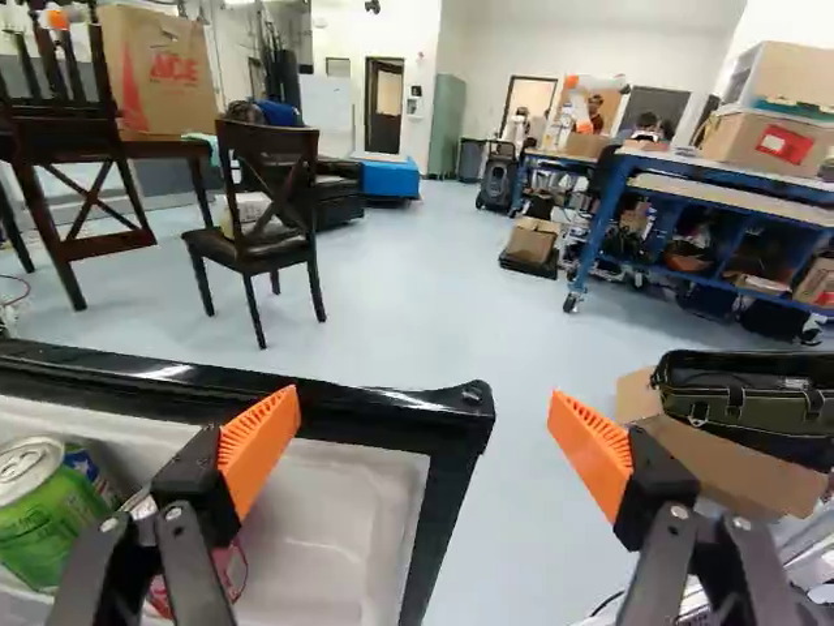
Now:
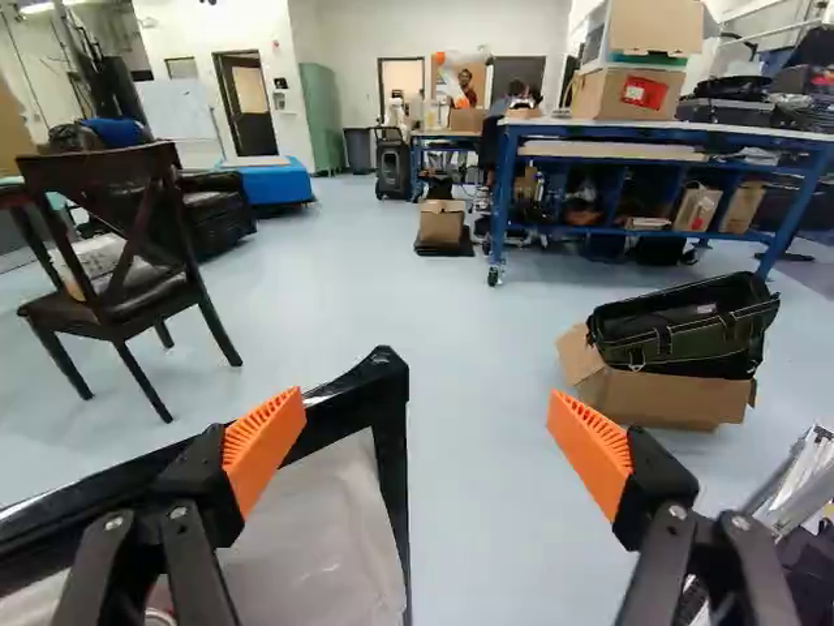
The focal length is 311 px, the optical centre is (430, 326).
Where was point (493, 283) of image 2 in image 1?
[568, 310]
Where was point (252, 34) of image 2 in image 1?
[402, 44]
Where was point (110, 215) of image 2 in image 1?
[267, 178]
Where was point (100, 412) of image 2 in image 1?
[217, 328]
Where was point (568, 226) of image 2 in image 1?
[668, 269]
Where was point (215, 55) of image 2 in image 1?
[367, 59]
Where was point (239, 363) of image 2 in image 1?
[323, 320]
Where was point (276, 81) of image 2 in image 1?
[413, 88]
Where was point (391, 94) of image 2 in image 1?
[516, 111]
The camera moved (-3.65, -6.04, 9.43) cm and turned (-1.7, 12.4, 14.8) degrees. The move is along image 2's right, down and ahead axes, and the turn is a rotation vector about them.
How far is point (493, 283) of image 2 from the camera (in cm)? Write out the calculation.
In image 1: (568, 310)
Lens distortion: small
With the camera's turn undone = (568, 310) rotated by (1.7, -12.4, -14.8) degrees = (485, 278)
Parallax in x = 485 − 493 = -8 px, too small to triangulate
Estimated depth ≈ 222.3 cm
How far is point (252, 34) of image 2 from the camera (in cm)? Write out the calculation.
In image 1: (402, 44)
Lens distortion: too large to triangulate
Estimated depth ≈ 468.9 cm
